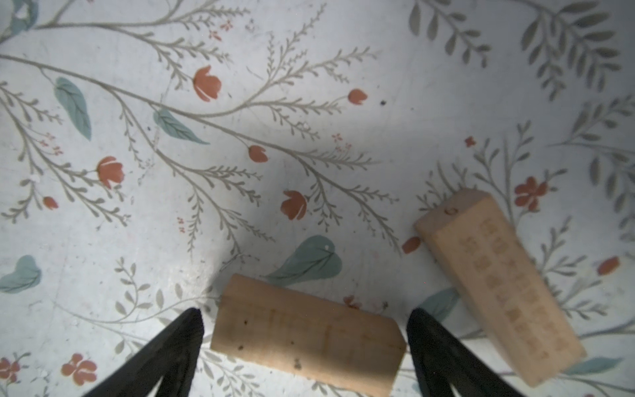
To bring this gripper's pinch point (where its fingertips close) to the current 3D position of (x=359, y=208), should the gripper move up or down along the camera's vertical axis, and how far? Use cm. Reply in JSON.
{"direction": "up", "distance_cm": 4.4}

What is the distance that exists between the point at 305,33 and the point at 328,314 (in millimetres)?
102

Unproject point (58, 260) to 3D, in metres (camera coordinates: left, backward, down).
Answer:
(0.111, -0.099, 0.028)

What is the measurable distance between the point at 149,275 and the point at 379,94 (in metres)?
0.122

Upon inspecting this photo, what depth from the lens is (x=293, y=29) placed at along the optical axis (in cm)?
8.3

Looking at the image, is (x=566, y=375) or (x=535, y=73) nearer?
(x=535, y=73)

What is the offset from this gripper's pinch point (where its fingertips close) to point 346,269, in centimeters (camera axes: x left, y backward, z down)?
(-1.9, -0.3, -1.9)

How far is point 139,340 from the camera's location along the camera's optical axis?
0.344 feet

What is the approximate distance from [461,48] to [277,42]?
0.227ft

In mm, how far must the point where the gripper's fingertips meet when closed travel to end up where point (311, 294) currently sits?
10

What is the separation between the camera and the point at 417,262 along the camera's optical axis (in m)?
0.097

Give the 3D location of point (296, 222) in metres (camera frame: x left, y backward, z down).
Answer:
(0.004, -0.095, 0.011)

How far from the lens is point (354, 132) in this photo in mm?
89

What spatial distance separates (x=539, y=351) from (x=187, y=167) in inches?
6.21

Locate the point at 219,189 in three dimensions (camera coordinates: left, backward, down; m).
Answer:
(0.036, -0.093, -0.002)

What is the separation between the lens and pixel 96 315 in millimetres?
103

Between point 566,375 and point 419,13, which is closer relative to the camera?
point 419,13

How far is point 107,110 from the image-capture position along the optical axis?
89 mm

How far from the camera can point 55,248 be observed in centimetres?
9.8

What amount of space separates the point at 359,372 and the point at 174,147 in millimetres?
113

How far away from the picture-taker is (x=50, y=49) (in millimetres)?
86

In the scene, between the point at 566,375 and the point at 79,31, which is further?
the point at 566,375

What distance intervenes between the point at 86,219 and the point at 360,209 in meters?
0.118

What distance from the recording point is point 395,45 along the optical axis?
83mm

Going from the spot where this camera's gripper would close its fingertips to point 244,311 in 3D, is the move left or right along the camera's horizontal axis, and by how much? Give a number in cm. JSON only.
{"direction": "left", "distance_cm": 2.3}
